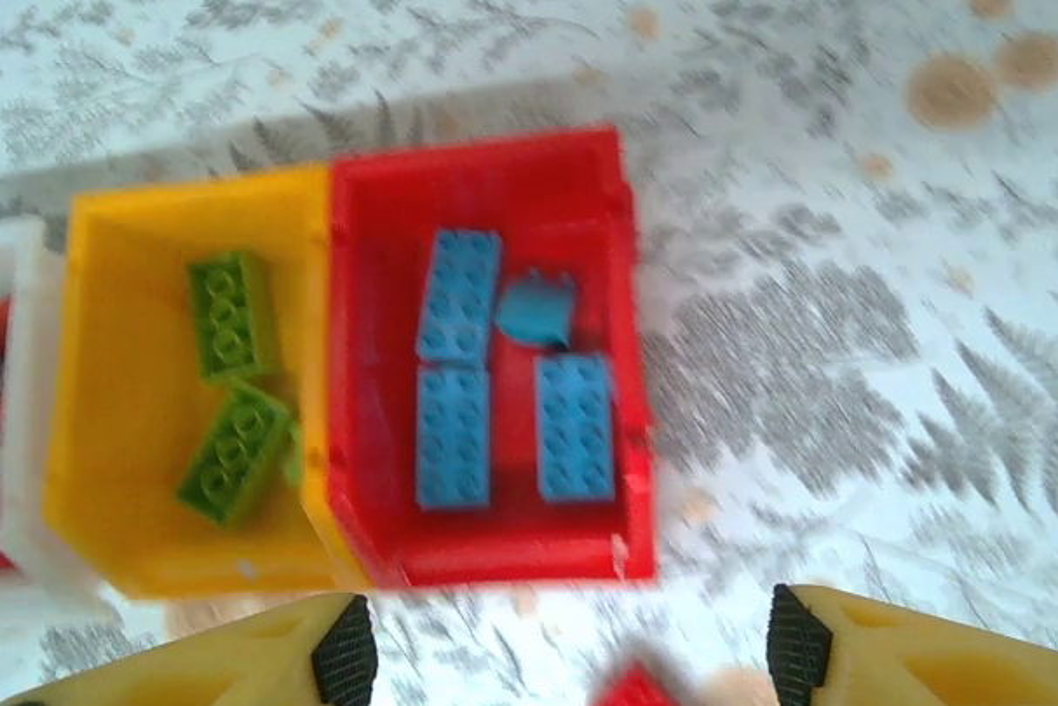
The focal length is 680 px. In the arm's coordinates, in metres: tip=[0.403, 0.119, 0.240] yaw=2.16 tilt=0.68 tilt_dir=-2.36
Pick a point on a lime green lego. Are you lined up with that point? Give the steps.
Lime green lego: at (237, 346)
Going straight down, the gripper lands at: (636, 554)
Error right in the picture ≈ -0.190 m
Error up in the picture ≈ 0.098 m
Picture right, in the arm's axes = (cos(yaw), sin(yaw)) = (cos(2.16), sin(2.16)) = (-0.556, 0.831)
Picture up, in the arm's axes = (-sin(yaw), cos(yaw)) = (-0.831, -0.556)
Move = error right · picture right + error up · picture up = -0.190 · (-0.556, 0.831) + 0.098 · (-0.831, -0.556) = (0.024, -0.212) m
Target = tip + move = (0.403, 0.119) + (0.024, -0.212) = (0.427, -0.093) m
Distance to move = √(0.024² + (-0.212)²) = 0.213 m
Lined up (within 0.02 m)? 0.213 ≥ 0.02, so no
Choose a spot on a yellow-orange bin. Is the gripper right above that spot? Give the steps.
Yellow-orange bin: at (136, 410)
Going straight down, the gripper lands at: (636, 554)
Error right in the picture ≈ -0.226 m
Error up in the picture ≈ 0.065 m
Picture right, in the arm's axes = (cos(yaw), sin(yaw)) = (cos(2.16), sin(2.16)) = (-0.556, 0.831)
Picture up, in the arm's axes = (-sin(yaw), cos(yaw)) = (-0.831, -0.556)
Move = error right · picture right + error up · picture up = -0.226 · (-0.556, 0.831) + 0.065 · (-0.831, -0.556) = (0.072, -0.224) m
Target = tip + move = (0.403, 0.119) + (0.072, -0.224) = (0.475, -0.105) m
Distance to move = √(0.072² + (-0.224)²) = 0.235 m
Lined up (within 0.02 m)? 0.235 ≥ 0.02, so no
